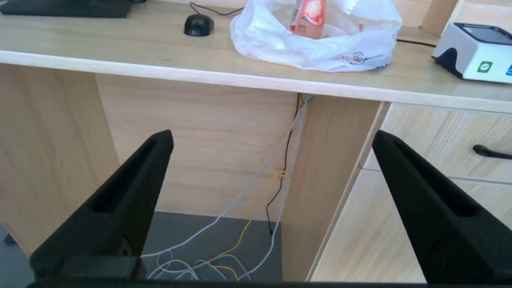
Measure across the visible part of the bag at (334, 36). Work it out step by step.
Physical size ≈ 29.3 cm
Edge pixels: (231, 36), (396, 36)
Size in the image = 396 - 231 = 165 px
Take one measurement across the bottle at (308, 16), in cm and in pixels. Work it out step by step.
Physical size ≈ 6.0 cm
Edge pixels: (294, 14), (324, 20)
Size in the image = √((324 - 294)² + (20 - 14)²) = 31 px
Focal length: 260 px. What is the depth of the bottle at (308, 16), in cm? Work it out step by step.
Depth = focal length · physical size / size in the image = 260 · 6.0 / 31 = 50.3 cm
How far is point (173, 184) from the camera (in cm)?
119.3
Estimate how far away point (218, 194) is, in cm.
120.6
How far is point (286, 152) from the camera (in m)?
1.004
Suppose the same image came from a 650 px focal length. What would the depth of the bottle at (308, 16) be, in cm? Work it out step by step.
Depth = focal length · physical size / size in the image = 650 · 6.0 / 31 = 125.8 cm
